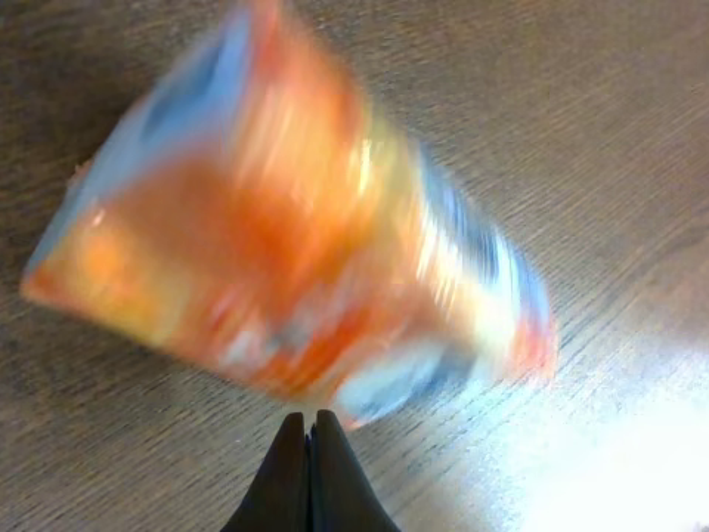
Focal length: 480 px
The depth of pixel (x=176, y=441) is 11 centimetres.
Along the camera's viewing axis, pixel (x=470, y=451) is 18 centimetres out.
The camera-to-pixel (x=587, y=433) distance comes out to 23 centimetres.
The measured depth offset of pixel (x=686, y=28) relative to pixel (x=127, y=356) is 10 centimetres.
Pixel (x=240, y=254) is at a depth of 8 centimetres.
